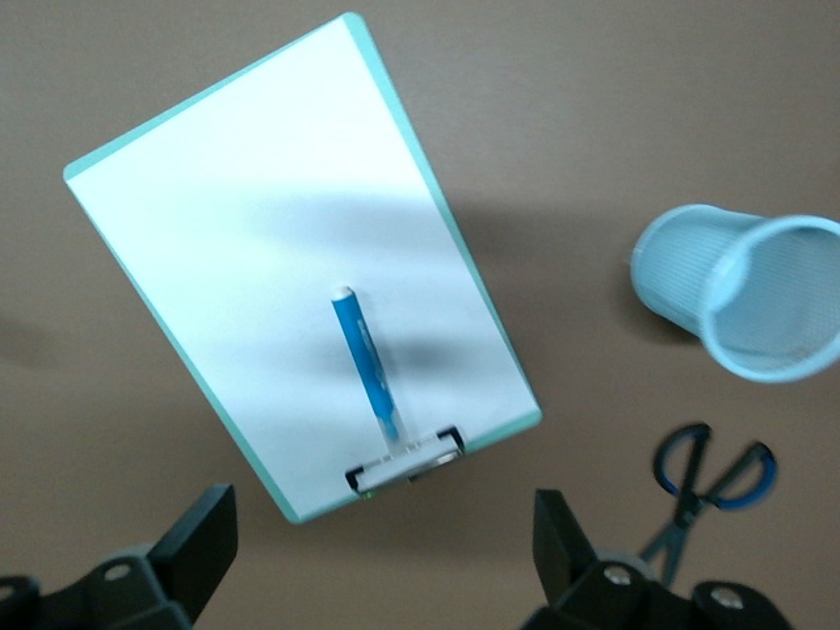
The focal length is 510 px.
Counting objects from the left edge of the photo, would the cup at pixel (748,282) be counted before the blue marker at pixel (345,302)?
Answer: no
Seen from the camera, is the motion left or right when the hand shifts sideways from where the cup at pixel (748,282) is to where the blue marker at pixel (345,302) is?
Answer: left
